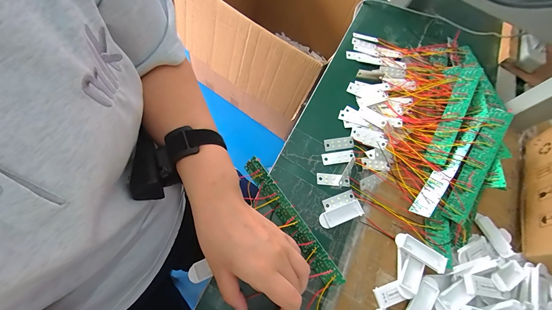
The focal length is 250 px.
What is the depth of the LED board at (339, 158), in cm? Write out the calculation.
Endpoints: (322, 160), (354, 155)
Actual span ≈ 4.5 cm
Apparent span = sqrt((354 - 322)^2 + (160 - 155)^2) = 32 px
Depth = focal length * actual span / apparent span = 250 * 4.5 / 32 = 35.2 cm
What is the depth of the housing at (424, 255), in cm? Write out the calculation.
Endpoints: (395, 236), (445, 267)
Actual span ≈ 7.1 cm
Apparent span = sqrt((445 - 395)^2 + (267 - 236)^2) = 59 px
Depth = focal length * actual span / apparent span = 250 * 7.1 / 59 = 30.1 cm
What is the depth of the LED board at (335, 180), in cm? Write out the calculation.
Endpoints: (316, 178), (349, 181)
Actual span ≈ 4.5 cm
Apparent span = sqrt((349 - 316)^2 + (181 - 178)^2) = 33 px
Depth = focal length * actual span / apparent span = 250 * 4.5 / 33 = 34.1 cm
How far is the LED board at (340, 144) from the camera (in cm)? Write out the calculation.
Endpoints: (324, 146), (354, 142)
Actual span ≈ 4.3 cm
Apparent span = sqrt((354 - 324)^2 + (146 - 142)^2) = 30 px
Depth = focal length * actual span / apparent span = 250 * 4.3 / 30 = 35.8 cm
